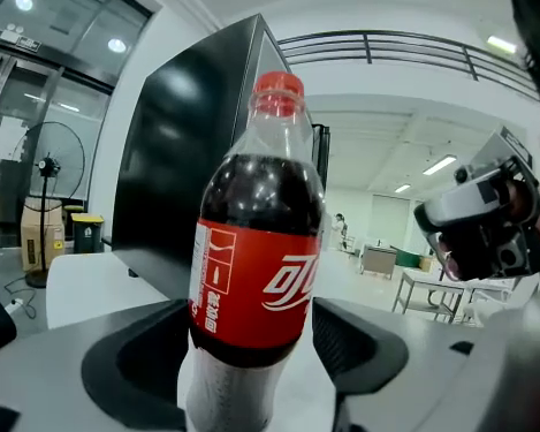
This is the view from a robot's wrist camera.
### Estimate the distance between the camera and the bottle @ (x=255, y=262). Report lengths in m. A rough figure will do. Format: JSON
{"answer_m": 0.07}

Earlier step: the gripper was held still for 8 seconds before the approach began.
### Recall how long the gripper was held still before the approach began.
The gripper was held still for 8 seconds.

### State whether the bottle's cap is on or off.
The bottle's cap is on.

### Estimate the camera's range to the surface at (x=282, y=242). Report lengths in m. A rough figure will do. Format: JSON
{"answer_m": 0.08}

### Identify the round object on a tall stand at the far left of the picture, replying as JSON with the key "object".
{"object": "fan"}

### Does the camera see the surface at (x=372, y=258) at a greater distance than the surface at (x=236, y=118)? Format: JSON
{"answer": true}

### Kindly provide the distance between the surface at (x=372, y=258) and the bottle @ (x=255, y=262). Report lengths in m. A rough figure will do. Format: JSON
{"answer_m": 4.97}

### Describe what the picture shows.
A cola bottle with a red label stands between dark gripper fingers in a bright, white-walled indoor space, with a large black screen, a fan and some tables behind it.

